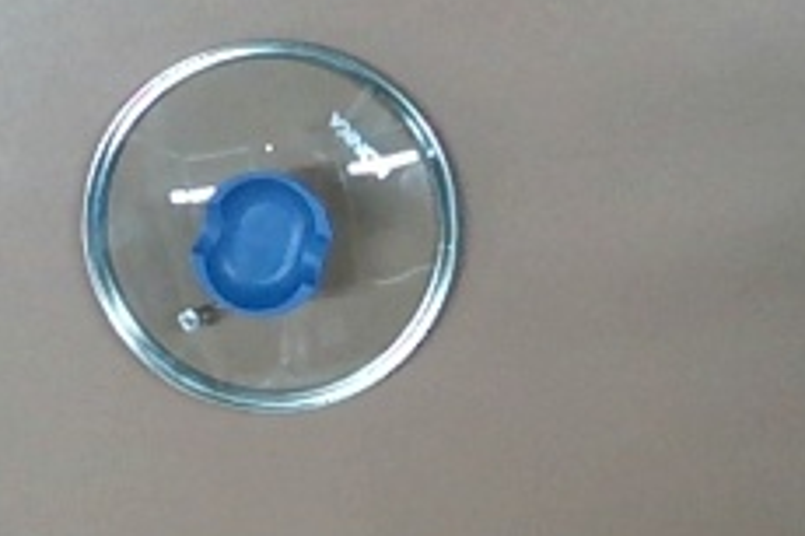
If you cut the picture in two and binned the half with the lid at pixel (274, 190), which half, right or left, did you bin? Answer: Left.
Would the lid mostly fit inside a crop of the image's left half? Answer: Yes.
